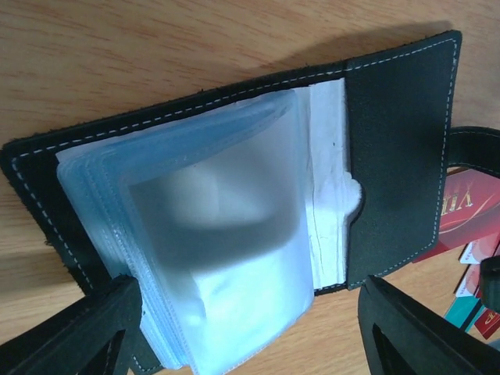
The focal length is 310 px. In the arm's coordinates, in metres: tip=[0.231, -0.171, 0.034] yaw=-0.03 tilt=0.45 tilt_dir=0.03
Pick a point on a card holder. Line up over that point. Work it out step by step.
Card holder: pixel (393, 105)
Going straight down, the gripper lands at: (239, 277)
Offset right in the image ≈ 0.066 m
Offset up in the image ≈ 0.051 m
Image right, in the arm's axes = (cos(yaw), sin(yaw)) = (cos(-0.03), sin(-0.03)) = (1.000, -0.030)
Image up, in the arm's axes = (-sin(yaw), cos(yaw)) = (0.030, 1.000)
Move = offset right × image right + offset up × image up = 0.066 × (1.000, -0.030) + 0.051 × (0.030, 1.000) = (0.068, 0.049) m
New position = tip + move = (0.231, -0.171) + (0.068, 0.049) = (0.299, -0.122) m
Length of the move = √(0.068² + 0.049²) = 0.084 m
Lined up already (within 0.02 m)? 0.084 ≥ 0.02, so no
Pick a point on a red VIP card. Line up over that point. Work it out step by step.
Red VIP card: pixel (487, 323)
Going straight down, the gripper lands at: (239, 277)
Offset right in the image ≈ 0.241 m
Offset up in the image ≈ -0.150 m
Image right, in the arm's axes = (cos(yaw), sin(yaw)) = (cos(-0.03), sin(-0.03)) = (1.000, -0.030)
Image up, in the arm's axes = (-sin(yaw), cos(yaw)) = (0.030, 1.000)
Move = offset right × image right + offset up × image up = 0.241 × (1.000, -0.030) + (-0.150) × (0.030, 1.000) = (0.236, -0.157) m
New position = tip + move = (0.231, -0.171) + (0.236, -0.157) = (0.467, -0.328) m
Length of the move = √(0.236² + (-0.157)²) = 0.283 m
Lined up already (within 0.02 m)? 0.283 ≥ 0.02, so no
